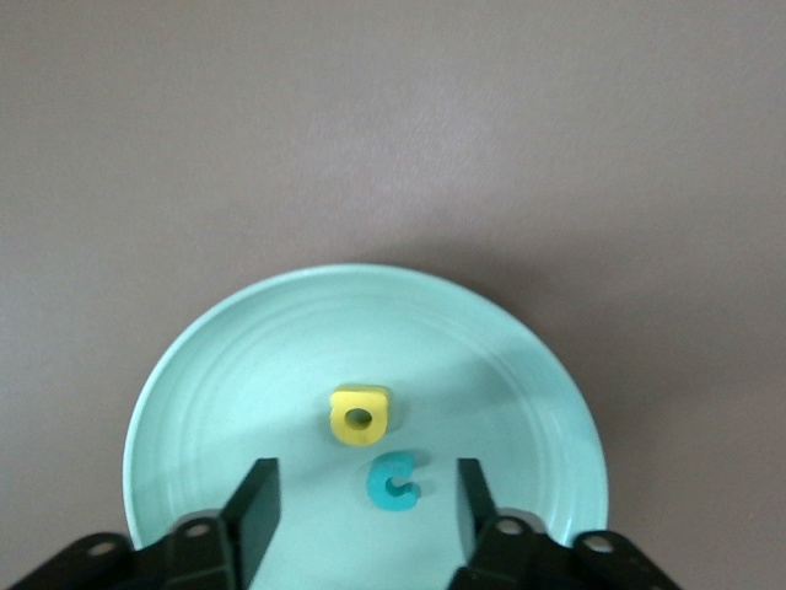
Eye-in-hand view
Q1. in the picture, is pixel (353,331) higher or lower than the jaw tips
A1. Higher.

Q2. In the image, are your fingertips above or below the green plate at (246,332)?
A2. Below.

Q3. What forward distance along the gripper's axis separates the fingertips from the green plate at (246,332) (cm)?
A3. 3.6 cm.

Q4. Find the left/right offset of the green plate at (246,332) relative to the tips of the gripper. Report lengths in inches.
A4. Left by 2.0 in.

